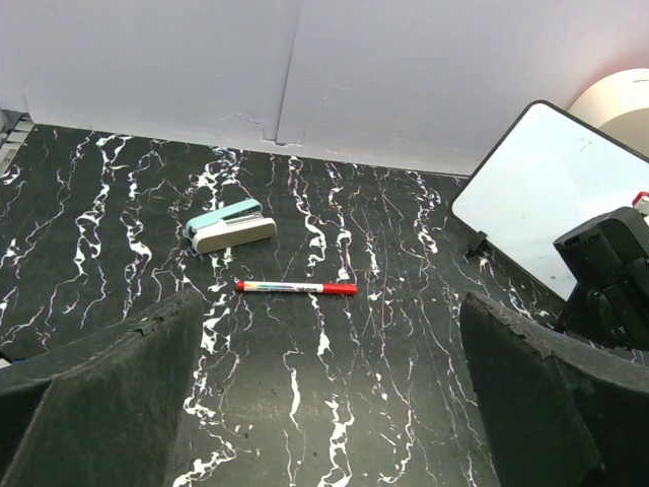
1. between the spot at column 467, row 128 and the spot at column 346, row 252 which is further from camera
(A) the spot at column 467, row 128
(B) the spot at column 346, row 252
A
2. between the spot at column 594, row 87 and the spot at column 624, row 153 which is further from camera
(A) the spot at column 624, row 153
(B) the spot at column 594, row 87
B
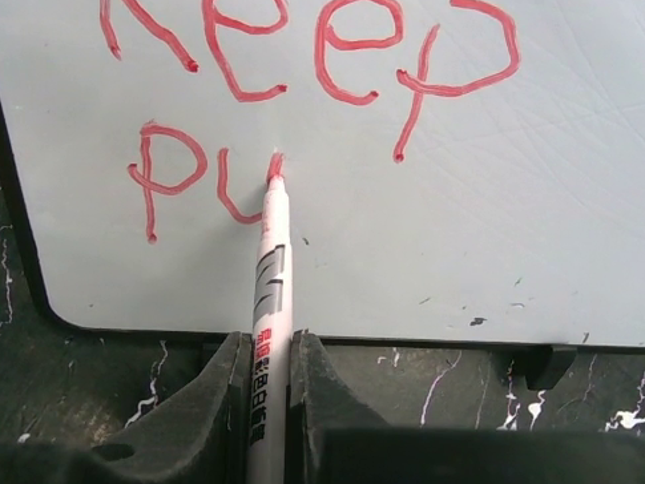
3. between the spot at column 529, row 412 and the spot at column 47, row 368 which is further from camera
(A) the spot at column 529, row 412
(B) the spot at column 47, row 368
A
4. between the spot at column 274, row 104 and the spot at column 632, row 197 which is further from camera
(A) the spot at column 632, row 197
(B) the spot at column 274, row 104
A
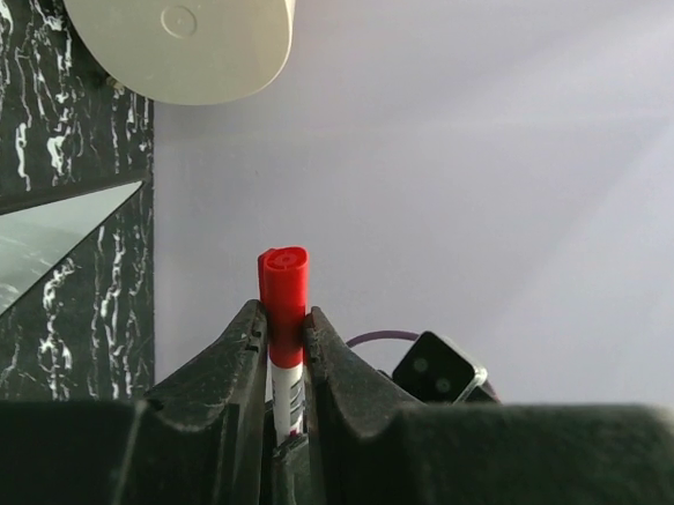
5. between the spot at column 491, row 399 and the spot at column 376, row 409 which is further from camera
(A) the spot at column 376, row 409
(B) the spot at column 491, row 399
B
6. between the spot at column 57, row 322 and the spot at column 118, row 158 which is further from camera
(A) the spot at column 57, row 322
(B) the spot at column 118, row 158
B
